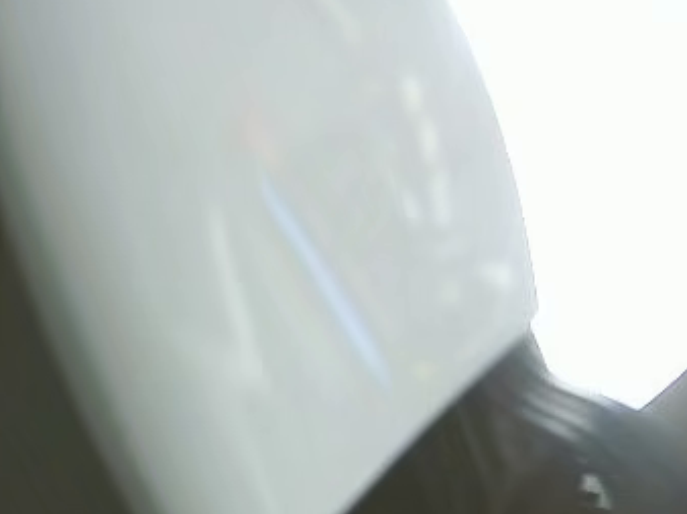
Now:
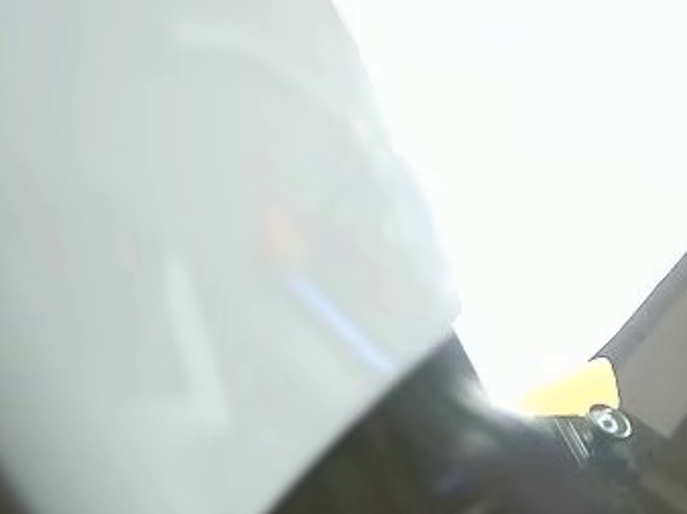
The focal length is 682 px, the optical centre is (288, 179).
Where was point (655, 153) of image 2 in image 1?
[686, 219]
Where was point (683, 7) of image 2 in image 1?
out of view
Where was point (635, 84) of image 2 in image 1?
[666, 138]
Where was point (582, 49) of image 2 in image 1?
[609, 89]
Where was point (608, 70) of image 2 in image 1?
[637, 117]
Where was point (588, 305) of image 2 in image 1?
[603, 375]
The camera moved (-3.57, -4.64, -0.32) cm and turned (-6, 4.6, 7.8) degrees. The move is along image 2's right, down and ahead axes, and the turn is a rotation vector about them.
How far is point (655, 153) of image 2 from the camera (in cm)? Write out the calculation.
Match in image 1: (686, 219)
Lens distortion: too large to triangulate
Estimated depth: about 58.7 cm
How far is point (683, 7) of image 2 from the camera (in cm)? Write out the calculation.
Match in image 1: out of view, so can't triangulate
Estimated depth: about 50.9 cm
